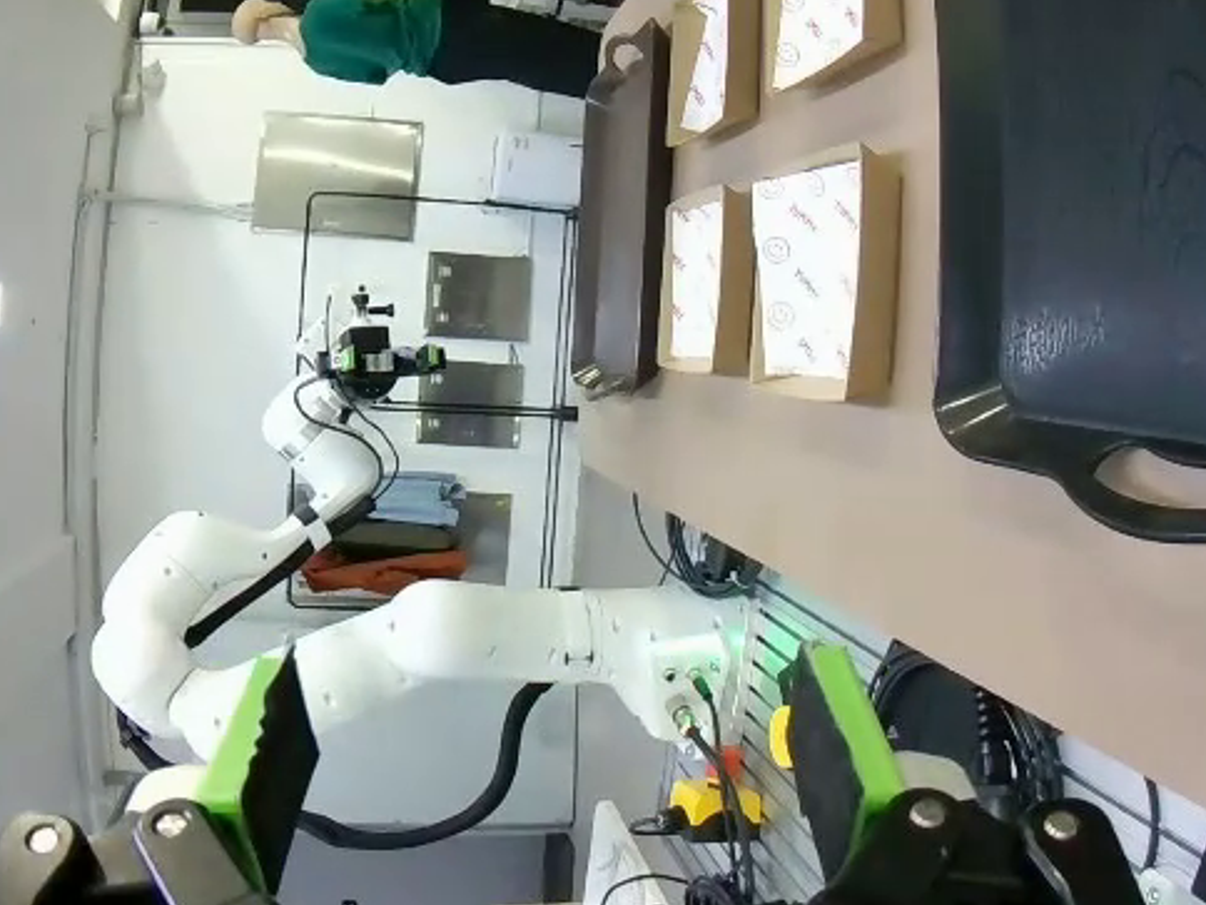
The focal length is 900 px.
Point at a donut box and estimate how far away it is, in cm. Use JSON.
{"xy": [706, 327], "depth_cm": 70.8}
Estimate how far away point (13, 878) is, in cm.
7.9
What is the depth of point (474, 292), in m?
4.46
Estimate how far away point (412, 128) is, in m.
4.34
